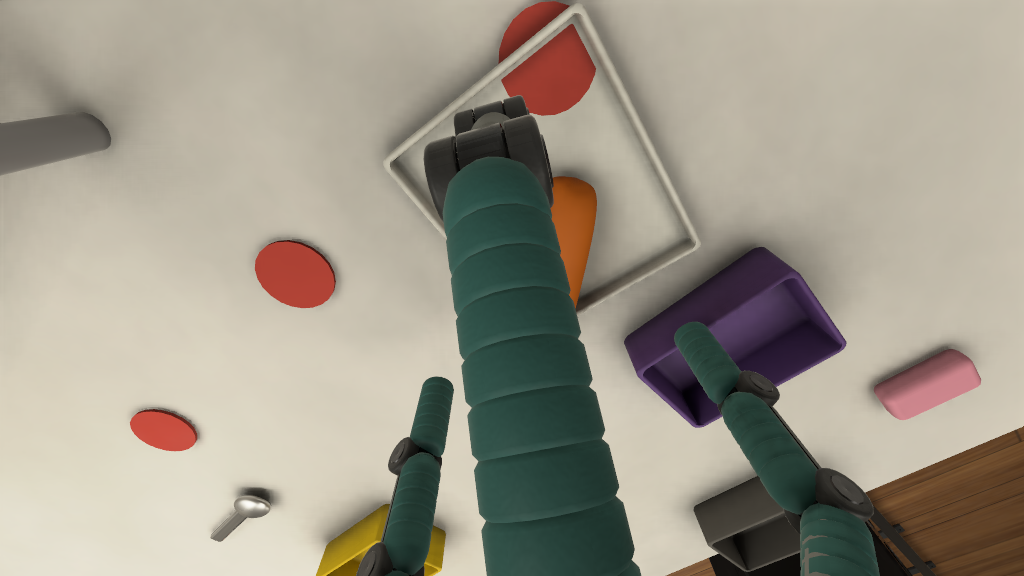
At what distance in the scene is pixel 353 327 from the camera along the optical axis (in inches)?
9.01

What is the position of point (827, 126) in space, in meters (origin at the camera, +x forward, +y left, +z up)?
(0.177, -0.141, 0.072)

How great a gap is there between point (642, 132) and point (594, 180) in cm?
2.9

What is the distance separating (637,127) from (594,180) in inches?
1.15

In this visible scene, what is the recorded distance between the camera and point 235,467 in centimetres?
29.2

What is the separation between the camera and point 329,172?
183 millimetres

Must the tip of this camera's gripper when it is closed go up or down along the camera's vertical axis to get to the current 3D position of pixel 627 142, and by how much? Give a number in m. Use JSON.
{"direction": "up", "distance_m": 0.070}

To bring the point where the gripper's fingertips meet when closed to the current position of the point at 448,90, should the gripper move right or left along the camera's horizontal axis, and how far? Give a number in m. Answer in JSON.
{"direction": "left", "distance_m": 0.041}

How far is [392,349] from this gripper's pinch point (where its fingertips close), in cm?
11.1

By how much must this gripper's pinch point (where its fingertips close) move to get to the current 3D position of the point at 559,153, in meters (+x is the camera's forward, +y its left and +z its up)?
(0.003, -0.007, 0.066)

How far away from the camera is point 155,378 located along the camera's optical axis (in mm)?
246

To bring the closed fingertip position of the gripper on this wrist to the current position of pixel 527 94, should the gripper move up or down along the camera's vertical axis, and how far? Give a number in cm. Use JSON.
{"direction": "up", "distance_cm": 8.6}

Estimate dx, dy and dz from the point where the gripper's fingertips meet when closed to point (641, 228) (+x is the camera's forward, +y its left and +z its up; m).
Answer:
(0.022, -0.050, 0.035)

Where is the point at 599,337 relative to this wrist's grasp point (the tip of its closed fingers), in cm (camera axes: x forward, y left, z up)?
(6.0, -3.8, -2.4)

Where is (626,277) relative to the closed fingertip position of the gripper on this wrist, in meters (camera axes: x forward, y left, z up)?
(0.032, -0.046, 0.011)

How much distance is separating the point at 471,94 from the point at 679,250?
12.2cm

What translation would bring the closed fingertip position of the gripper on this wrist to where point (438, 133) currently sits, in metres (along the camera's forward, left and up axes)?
(-0.003, 0.046, 0.073)

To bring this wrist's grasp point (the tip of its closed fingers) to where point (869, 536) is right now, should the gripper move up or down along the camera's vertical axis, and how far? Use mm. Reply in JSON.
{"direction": "down", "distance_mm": 60}

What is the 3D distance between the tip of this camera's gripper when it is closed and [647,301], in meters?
0.078

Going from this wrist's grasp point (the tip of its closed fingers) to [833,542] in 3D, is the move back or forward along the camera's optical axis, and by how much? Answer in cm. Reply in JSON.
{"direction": "back", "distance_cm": 7.5}
